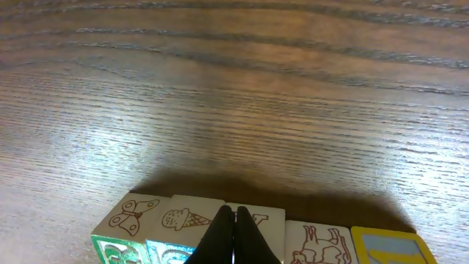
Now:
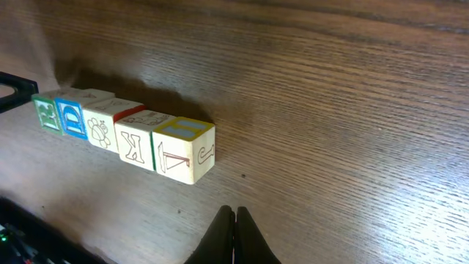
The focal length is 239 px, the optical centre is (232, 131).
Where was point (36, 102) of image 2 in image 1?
[99, 243]
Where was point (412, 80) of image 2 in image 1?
out of view
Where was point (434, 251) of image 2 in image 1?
out of view
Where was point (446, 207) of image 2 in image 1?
out of view
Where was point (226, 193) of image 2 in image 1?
out of view
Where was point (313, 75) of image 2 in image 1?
out of view
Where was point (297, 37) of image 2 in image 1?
out of view
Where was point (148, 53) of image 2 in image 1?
[304, 145]
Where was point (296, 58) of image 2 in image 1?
out of view
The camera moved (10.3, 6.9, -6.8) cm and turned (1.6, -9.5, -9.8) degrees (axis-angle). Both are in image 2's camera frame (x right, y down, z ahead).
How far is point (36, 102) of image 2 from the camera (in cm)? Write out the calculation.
In image 1: (99, 243)
Lens distortion: small
Corrected for the turn = (99, 243) rotated by (-1.6, 9.5, 9.8) degrees = (130, 222)
Parallax in y = 222 - 102 = 120 px
Pixels from centre = 222 - 131 = 91 px
Depth = (focal length * move down - pixels from centre * move ahead) / parallax = (239 * 6.9 - 91 * (-6.8)) / 120 = (1649.1 - (-618.8)) / 120 = 2267.9 / 120 = 18.9 cm
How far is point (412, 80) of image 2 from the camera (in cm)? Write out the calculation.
In image 1: out of view, so can't triangulate
Depth: about 10.6 cm
